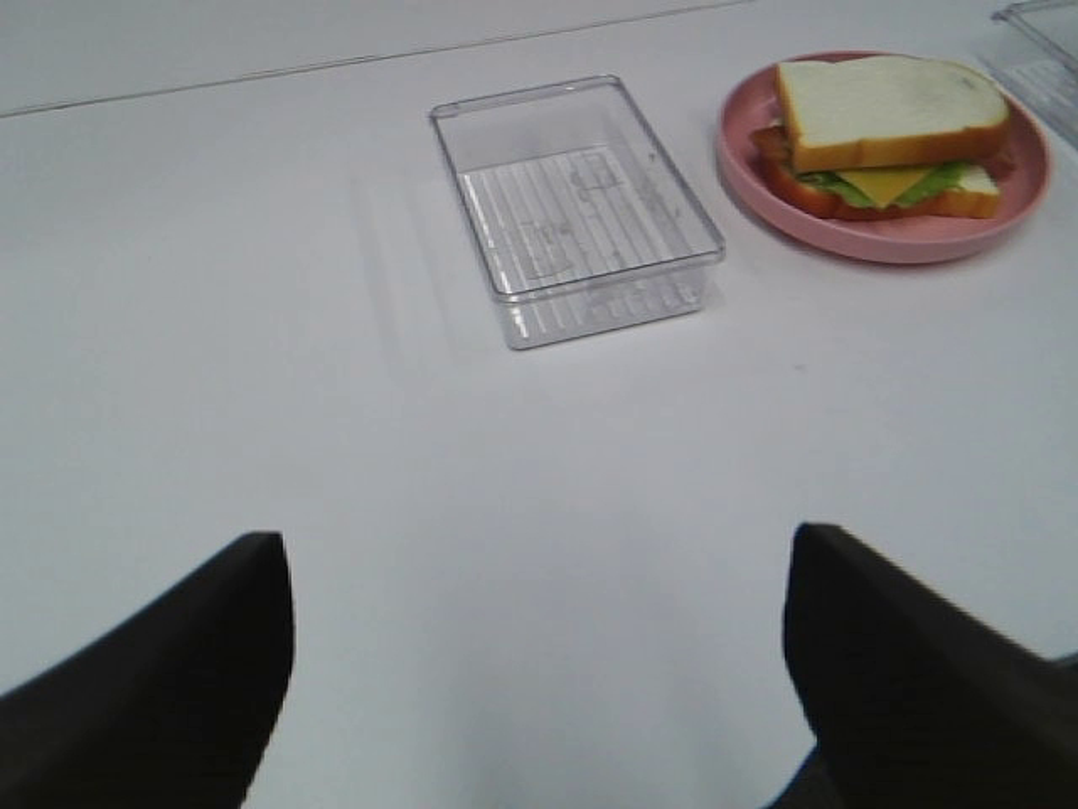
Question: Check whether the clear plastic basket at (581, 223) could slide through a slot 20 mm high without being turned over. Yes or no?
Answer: no

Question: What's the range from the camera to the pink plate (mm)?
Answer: The pink plate sits about 601 mm away.

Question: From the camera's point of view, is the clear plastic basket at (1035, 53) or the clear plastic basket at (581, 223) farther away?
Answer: The farther one is the clear plastic basket at (1035, 53).

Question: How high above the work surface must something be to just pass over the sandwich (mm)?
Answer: Its top is 59 mm up.

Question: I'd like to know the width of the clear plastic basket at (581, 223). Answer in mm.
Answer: About 135 mm across.

